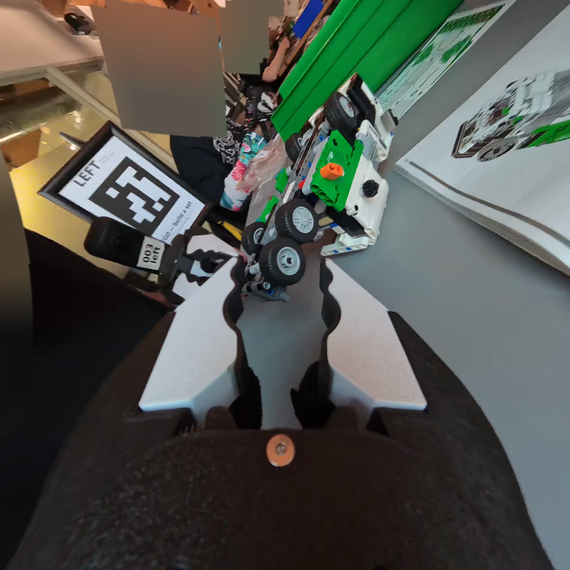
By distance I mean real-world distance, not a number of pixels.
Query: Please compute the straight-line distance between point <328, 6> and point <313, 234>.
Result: 2.826 m
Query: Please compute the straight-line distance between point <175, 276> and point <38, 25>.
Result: 4.280 m
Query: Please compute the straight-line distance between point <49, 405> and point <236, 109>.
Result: 2.113 m
